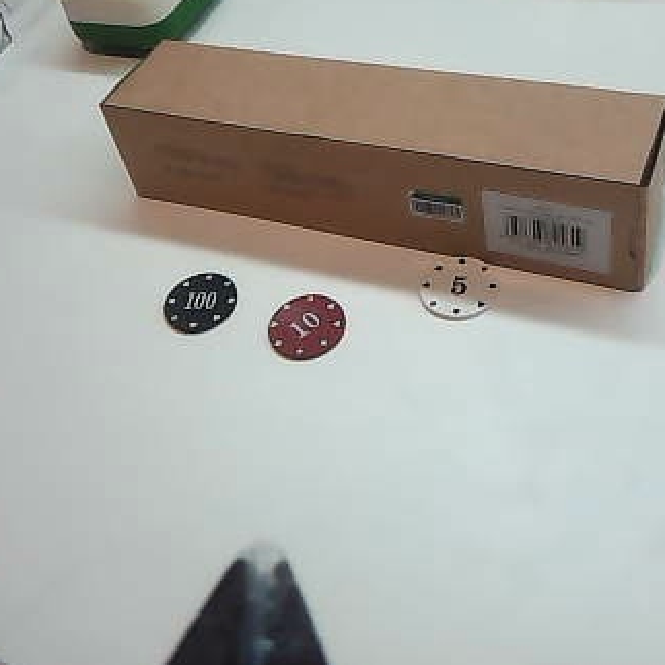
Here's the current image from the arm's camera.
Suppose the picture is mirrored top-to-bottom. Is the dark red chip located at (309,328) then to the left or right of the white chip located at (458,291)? left
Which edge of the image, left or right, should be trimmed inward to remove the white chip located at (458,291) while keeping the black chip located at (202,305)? right
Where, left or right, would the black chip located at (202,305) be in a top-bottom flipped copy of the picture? left
